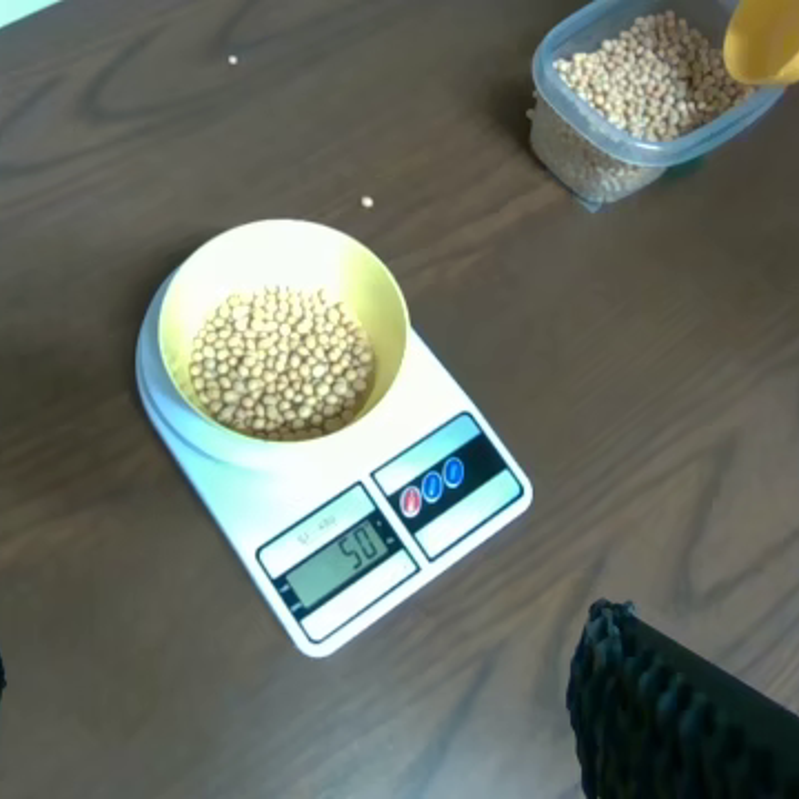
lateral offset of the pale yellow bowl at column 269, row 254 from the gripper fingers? Left 1.2cm.
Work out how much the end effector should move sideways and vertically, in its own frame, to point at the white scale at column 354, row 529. Right 3.2cm; down 15.2cm.
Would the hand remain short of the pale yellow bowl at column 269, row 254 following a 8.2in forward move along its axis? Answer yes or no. Yes.
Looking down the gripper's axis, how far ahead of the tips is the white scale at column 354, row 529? 23.6cm.
